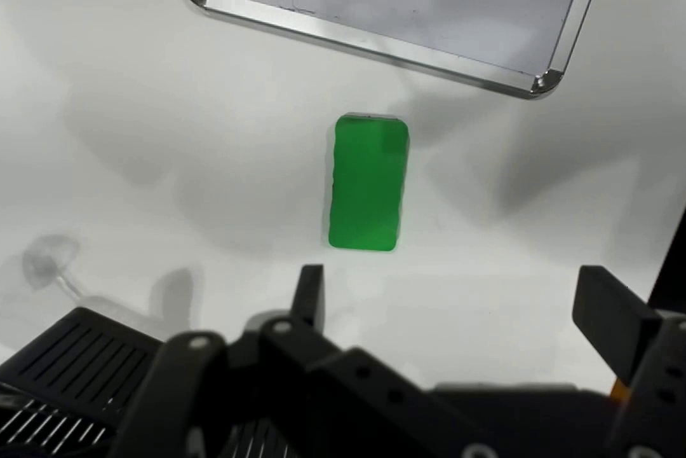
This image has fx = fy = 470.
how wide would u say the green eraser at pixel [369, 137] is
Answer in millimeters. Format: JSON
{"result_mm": 55}

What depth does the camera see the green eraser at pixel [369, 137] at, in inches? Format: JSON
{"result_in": 13.8}

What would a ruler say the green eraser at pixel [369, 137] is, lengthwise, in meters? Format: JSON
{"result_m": 0.104}

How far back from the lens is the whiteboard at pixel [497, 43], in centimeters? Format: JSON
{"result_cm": 34.4}

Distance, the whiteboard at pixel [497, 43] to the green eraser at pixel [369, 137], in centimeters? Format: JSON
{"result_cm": 11.6}

